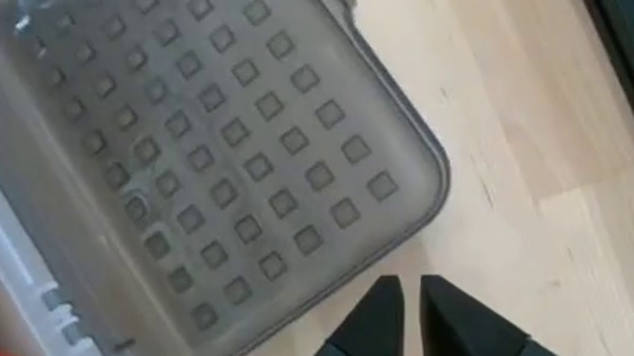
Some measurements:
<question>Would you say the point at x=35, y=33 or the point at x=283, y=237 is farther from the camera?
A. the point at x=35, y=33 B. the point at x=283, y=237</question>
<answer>A</answer>
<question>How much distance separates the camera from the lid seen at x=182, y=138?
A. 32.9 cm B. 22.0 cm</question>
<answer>B</answer>
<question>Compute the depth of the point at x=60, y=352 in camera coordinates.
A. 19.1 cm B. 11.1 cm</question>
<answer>A</answer>
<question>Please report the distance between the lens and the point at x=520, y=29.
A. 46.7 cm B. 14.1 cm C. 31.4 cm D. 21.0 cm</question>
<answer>D</answer>
